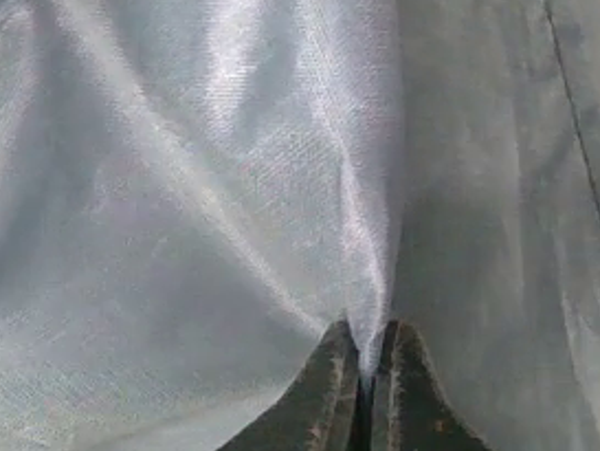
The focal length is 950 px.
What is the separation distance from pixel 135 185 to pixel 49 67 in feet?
0.103

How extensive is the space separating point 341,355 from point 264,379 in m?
0.062

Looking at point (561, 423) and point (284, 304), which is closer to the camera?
point (284, 304)

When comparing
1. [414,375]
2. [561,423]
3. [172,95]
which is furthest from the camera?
[561,423]

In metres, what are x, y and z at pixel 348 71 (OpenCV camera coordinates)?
(0.009, -0.027, 0.166)

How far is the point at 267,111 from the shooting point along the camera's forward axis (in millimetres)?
180

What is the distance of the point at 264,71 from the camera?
181 millimetres

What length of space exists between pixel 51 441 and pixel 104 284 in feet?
0.110

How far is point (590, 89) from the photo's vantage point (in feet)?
0.764

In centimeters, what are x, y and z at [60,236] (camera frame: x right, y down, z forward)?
(-4.7, 0.2, 19.7)

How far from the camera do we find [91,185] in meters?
0.196

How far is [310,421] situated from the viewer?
0.332ft

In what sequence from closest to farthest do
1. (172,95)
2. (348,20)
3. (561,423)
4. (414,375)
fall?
1. (414,375)
2. (348,20)
3. (172,95)
4. (561,423)

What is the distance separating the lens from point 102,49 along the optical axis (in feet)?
0.646

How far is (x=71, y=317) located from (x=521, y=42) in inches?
5.01

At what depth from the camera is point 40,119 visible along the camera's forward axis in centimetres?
20.0

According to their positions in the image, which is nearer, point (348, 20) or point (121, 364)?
point (348, 20)

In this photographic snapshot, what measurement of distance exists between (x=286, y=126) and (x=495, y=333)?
0.285 feet

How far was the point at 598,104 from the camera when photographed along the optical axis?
0.761 feet

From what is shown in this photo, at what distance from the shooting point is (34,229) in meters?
0.198

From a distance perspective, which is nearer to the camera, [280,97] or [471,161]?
[280,97]

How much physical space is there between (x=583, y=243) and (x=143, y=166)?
109 millimetres

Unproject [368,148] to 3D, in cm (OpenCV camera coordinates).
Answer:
(1.2, -1.3, 15.9)
